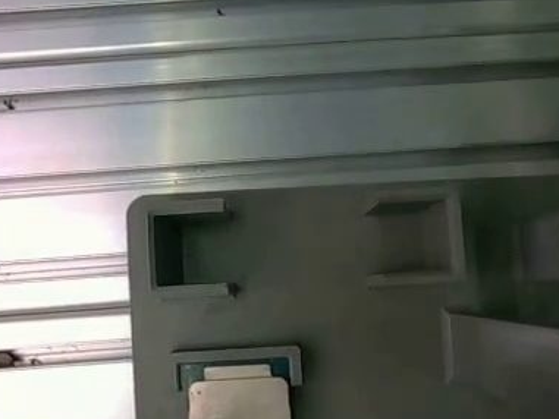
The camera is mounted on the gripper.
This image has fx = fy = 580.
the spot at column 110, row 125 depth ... 28cm
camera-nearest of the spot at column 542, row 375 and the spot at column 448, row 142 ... the spot at column 542, row 375
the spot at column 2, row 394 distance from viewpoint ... 26cm
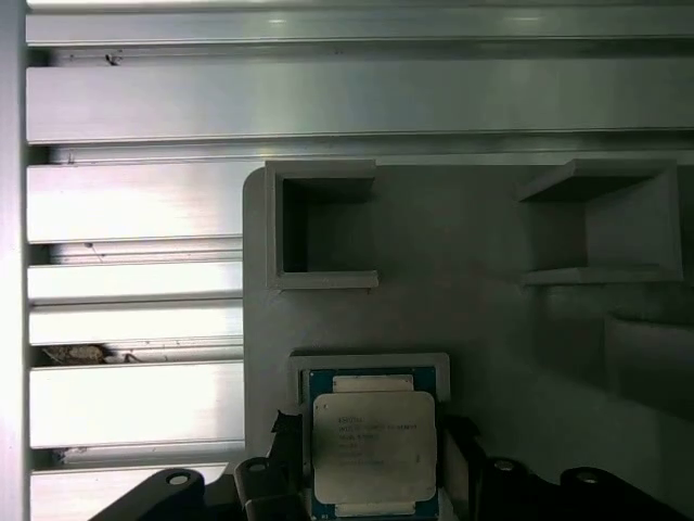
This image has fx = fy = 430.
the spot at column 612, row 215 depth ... 15cm
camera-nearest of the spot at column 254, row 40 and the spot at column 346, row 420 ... the spot at column 346, row 420
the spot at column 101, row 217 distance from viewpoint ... 17cm
